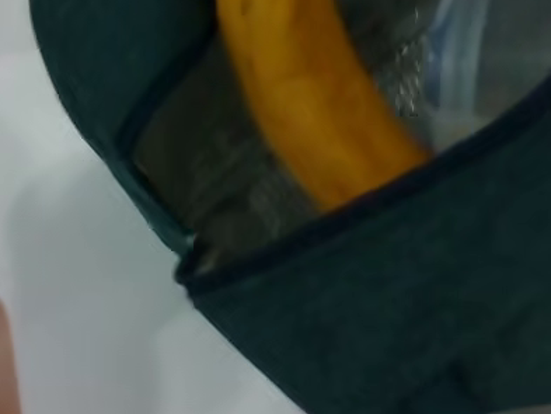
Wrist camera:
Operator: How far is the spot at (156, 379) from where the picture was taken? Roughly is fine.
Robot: 40 cm
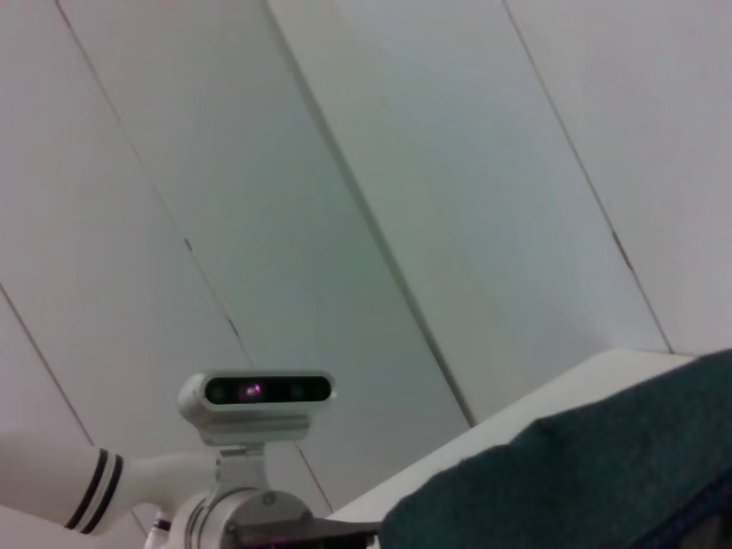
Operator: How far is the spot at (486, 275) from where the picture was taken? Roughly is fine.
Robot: 105 cm
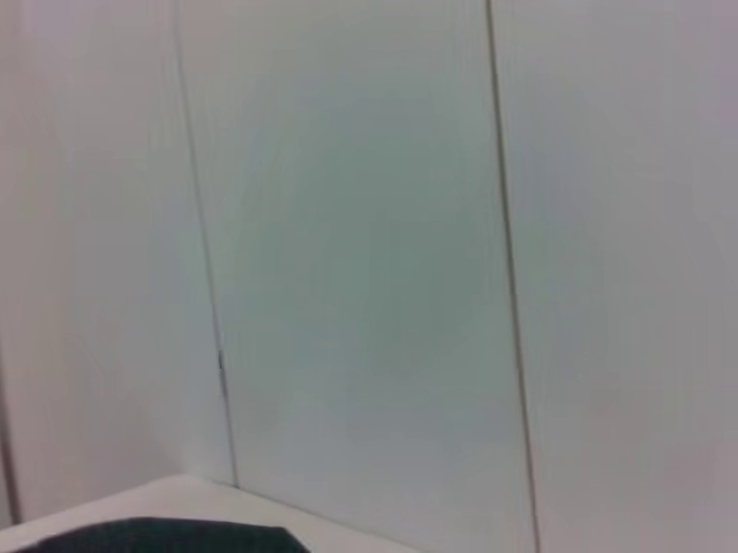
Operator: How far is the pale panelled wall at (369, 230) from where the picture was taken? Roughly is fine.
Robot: 54 cm
